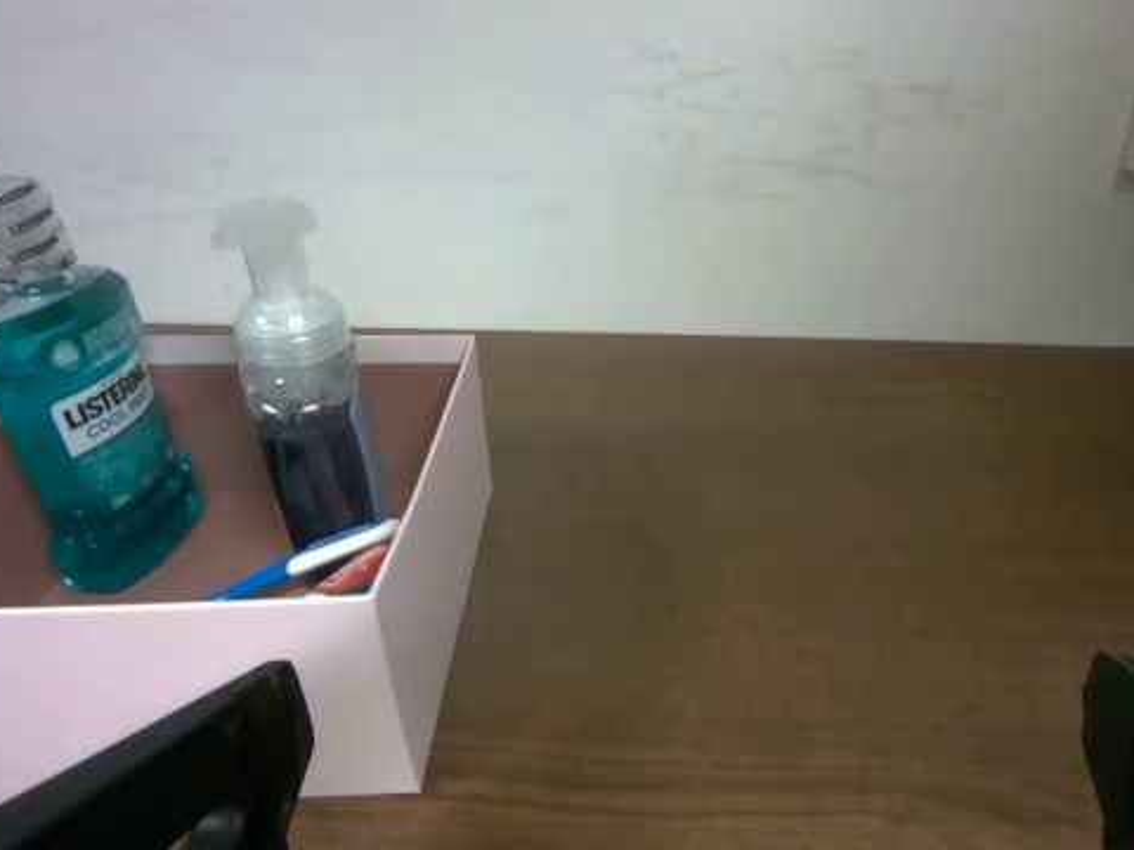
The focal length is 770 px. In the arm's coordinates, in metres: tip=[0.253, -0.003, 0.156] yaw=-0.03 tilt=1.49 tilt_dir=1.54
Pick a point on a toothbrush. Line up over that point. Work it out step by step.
Toothbrush: pixel (343, 544)
Spot straight below the gripper: below the picture
Gap right in the picture ≈ -0.143 m
Gap up in the picture ≈ 0.198 m
Picture right, in the arm's axes = (cos(yaw), sin(yaw)) = (cos(-0.03), sin(-0.03)) = (1.000, -0.030)
Picture up, in the arm's axes = (-sin(yaw), cos(yaw)) = (0.030, 1.000)
Move = gap right × picture right + gap up × picture up = -0.143 × (1.000, -0.030) + 0.198 × (0.030, 1.000) = (-0.137, 0.202) m
New position = tip + move = (0.253, -0.003) + (-0.137, 0.202) = (0.116, 0.199) m
Distance to move = √((-0.137)² + 0.202²) = 0.244 m
Lined up to begin with (within 0.02 m)? 0.244 ≥ 0.02, so no
